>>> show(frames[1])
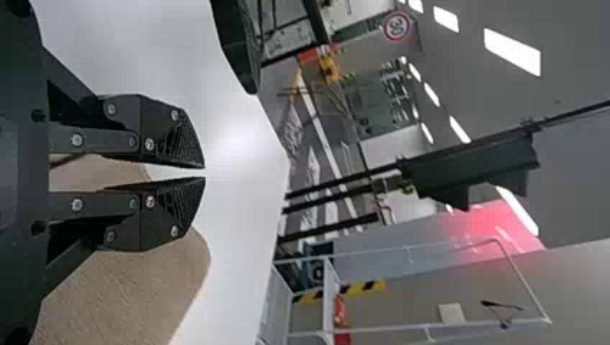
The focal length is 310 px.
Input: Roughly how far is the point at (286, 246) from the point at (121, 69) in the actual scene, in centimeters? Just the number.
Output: 245
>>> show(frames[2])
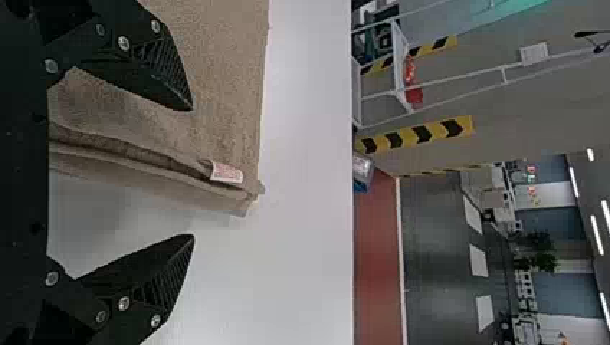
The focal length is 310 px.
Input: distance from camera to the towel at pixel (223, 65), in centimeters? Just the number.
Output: 26
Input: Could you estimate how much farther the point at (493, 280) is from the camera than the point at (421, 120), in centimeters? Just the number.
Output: 536
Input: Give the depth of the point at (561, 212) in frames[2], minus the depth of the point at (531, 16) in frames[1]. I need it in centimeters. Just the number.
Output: 748
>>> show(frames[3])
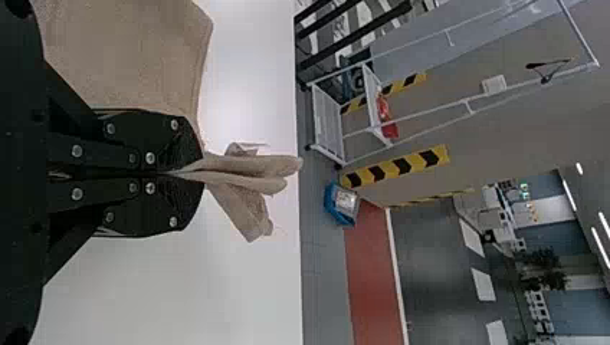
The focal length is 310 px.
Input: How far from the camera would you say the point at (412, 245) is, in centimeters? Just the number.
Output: 344
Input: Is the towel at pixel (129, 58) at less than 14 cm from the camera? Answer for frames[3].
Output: Nope.
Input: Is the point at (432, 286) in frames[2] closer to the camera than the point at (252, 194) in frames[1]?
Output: Nope.
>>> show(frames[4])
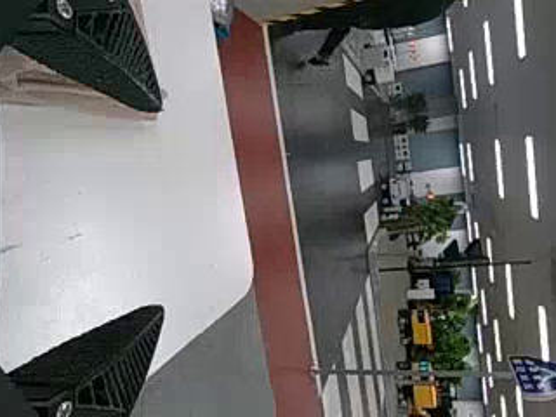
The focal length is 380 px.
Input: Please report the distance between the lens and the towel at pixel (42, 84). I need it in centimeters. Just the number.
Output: 28
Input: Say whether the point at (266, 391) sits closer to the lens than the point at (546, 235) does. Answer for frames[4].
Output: Yep.
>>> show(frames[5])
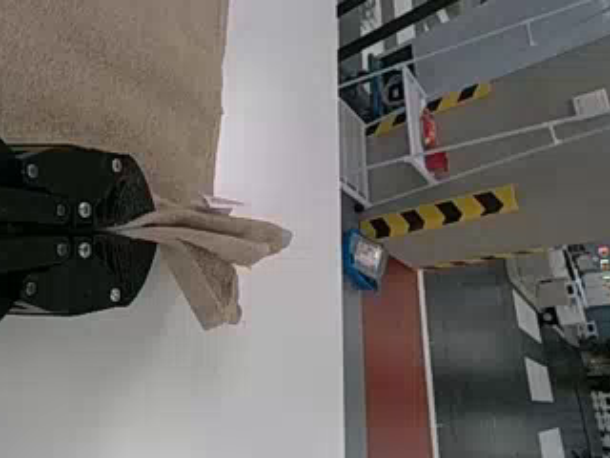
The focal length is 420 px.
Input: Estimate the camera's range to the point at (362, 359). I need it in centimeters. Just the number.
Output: 212
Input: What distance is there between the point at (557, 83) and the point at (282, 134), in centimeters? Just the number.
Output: 202
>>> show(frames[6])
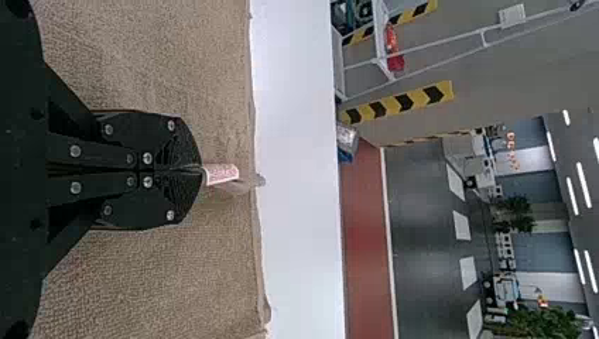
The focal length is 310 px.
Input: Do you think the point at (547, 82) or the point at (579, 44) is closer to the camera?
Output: point at (579, 44)
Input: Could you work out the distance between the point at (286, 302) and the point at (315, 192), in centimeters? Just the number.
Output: 13
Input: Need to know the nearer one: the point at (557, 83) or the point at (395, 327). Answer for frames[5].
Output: point at (557, 83)
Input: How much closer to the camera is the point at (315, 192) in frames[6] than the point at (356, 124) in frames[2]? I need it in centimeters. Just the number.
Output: 185
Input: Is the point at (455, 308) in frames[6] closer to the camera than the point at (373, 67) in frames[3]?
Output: Nope.
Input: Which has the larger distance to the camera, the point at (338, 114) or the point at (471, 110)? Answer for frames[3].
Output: point at (338, 114)
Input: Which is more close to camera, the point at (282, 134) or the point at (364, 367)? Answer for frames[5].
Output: point at (282, 134)
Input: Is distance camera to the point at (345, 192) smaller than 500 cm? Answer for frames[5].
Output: Yep.
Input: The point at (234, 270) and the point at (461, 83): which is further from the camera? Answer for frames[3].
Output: point at (461, 83)
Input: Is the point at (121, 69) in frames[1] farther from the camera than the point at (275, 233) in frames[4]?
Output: Nope.
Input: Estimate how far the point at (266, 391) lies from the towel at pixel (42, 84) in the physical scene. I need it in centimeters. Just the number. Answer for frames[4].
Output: 248
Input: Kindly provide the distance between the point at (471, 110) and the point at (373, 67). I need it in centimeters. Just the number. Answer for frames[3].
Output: 90
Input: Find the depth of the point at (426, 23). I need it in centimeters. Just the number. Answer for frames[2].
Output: 224
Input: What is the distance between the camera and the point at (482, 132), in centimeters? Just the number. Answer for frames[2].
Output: 195
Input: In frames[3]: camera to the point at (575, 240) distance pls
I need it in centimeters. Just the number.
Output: 1094
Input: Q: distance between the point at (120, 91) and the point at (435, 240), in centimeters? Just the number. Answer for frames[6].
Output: 483
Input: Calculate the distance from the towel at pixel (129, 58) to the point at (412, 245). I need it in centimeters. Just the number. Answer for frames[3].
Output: 351
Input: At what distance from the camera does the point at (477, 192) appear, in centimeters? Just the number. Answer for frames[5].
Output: 200
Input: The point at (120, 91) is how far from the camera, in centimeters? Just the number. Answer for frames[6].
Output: 19
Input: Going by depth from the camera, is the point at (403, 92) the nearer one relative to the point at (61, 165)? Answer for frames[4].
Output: Nope.
